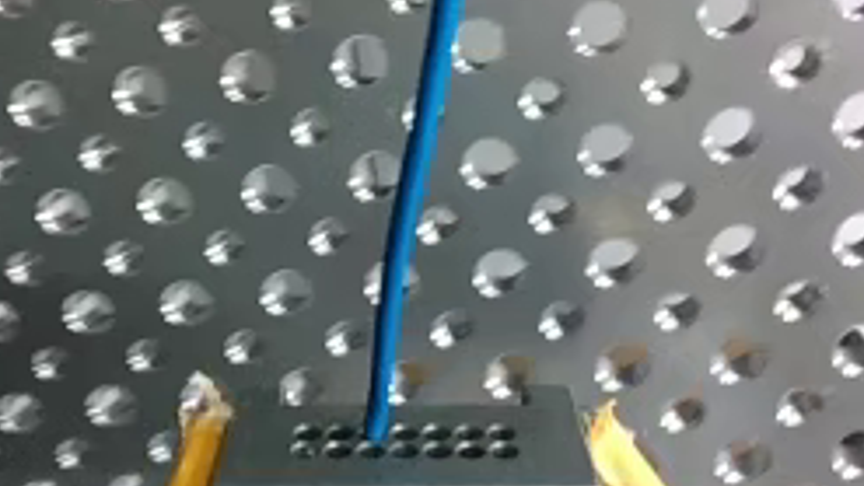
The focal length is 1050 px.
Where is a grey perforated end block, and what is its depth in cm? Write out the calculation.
Position in the image: (477, 484)
Opposite edges: (218, 473), (592, 473)
Size in pixels = 592 − 218 = 374 px
Physical size ≈ 3.9 cm
Depth = focal length × physical size / size in pixels = 1050 × 3.9 / 374 = 10.9 cm
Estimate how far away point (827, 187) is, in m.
0.17
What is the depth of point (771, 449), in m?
0.19
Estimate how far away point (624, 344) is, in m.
0.19
